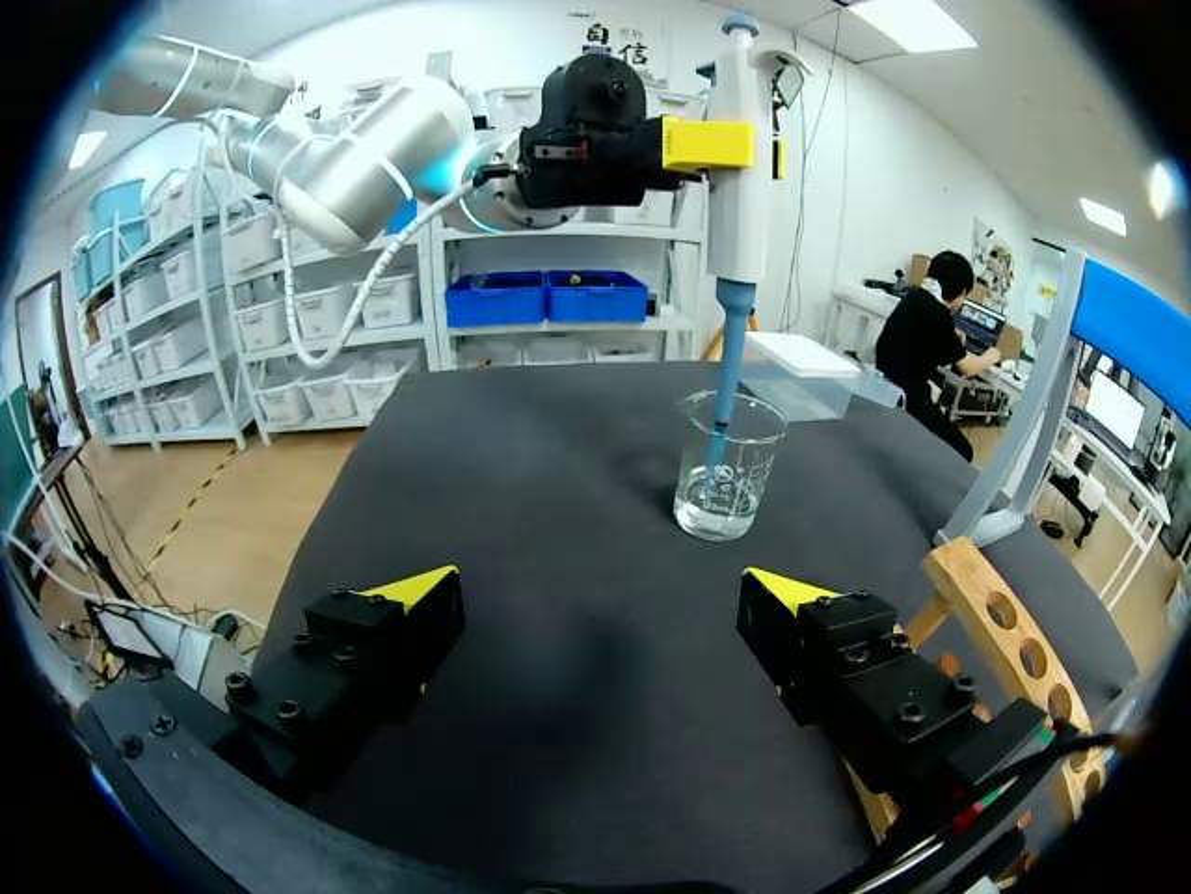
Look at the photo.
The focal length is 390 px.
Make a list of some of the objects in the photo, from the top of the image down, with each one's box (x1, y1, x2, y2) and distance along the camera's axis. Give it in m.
1. blue plastic bin: [547, 270, 648, 322], 1.506 m
2. white plastic bin: [363, 270, 419, 330], 1.486 m
3. blue plastic bin: [445, 272, 547, 328], 1.469 m
4. white plastic bin: [296, 285, 357, 339], 1.384 m
5. white plastic bin: [525, 337, 592, 365], 1.897 m
6. white plastic bin: [458, 339, 523, 369], 1.900 m
7. white plastic bin: [344, 348, 419, 421], 1.602 m
8. white plastic bin: [300, 358, 355, 421], 1.549 m
9. white plastic bin: [257, 369, 311, 427], 1.490 m
10. glass beaker: [674, 391, 787, 542], 0.218 m

